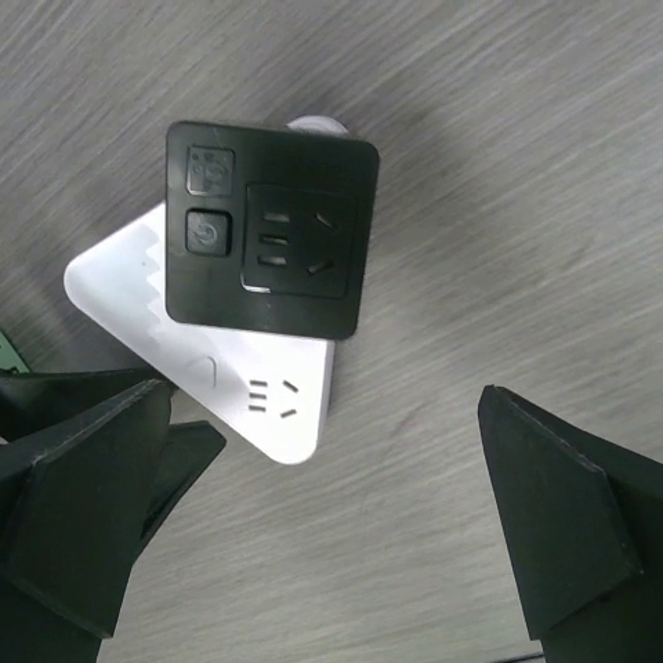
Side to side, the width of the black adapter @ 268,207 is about six centimetres.
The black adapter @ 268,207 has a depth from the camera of fifteen centimetres.
